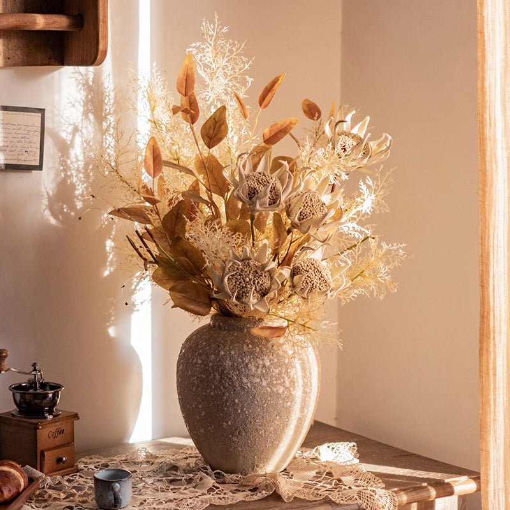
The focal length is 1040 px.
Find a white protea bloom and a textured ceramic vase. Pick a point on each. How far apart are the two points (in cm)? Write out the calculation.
White protea bloom: pixel (249, 279), depth ≈ 174.6 cm
Textured ceramic vase: pixel (246, 395), depth ≈ 180.2 cm
Offset in the image plane ≈ 20.2 cm
Depth offset = 180.2 − 174.6 = 5.6 cm
Straight-line distance = √(offset in the image plane² + depth offset²) = √(20.2² + 5.6²) = 21.0 cm
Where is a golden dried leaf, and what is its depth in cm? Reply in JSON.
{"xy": [187, 76], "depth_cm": 185.2}
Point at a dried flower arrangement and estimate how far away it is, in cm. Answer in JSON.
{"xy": [252, 198], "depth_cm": 174.2}
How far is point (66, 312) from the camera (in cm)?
206.9
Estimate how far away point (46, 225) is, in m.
2.038
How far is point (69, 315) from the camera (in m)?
2.072
